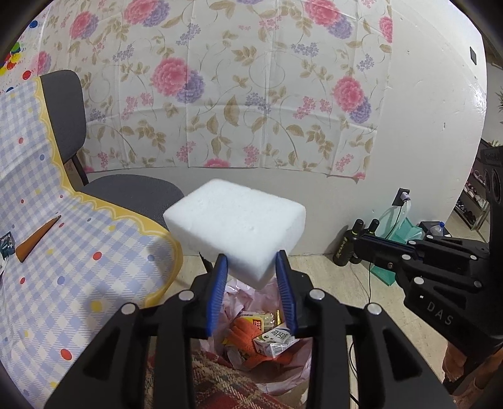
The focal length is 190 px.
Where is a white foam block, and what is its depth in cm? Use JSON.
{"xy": [234, 220], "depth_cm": 13.6}
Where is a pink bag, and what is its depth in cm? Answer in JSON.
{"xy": [292, 371], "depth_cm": 29.9}
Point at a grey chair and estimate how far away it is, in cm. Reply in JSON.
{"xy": [132, 195], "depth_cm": 31.2}
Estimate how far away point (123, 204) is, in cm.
29.0
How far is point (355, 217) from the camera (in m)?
0.731
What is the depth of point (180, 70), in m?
0.381
